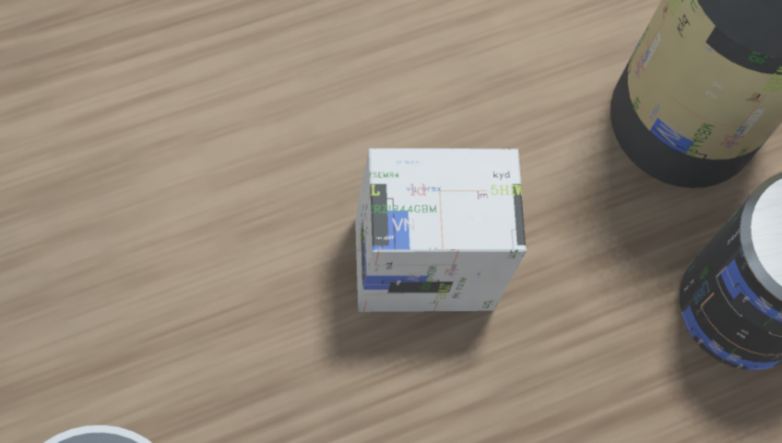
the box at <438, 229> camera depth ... 65.8 centimeters
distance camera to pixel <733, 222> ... 67.7 centimeters
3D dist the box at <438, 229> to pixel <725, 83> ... 15.7 centimeters
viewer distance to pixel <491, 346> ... 74.0 centimeters
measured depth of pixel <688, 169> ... 76.2 centimeters
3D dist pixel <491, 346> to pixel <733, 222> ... 14.5 centimeters
